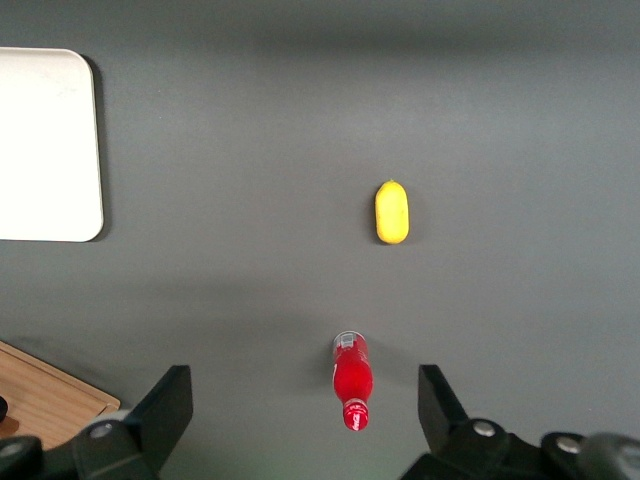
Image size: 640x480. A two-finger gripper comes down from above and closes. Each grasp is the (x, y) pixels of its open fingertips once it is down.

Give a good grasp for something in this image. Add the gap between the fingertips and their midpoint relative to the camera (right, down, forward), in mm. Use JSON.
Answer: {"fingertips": [[367, 213], [410, 210]], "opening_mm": 62, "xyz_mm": [92, -41, 553]}

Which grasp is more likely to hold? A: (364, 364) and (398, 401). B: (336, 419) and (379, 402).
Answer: B

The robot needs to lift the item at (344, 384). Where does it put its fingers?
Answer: [[333, 402], [374, 396]]

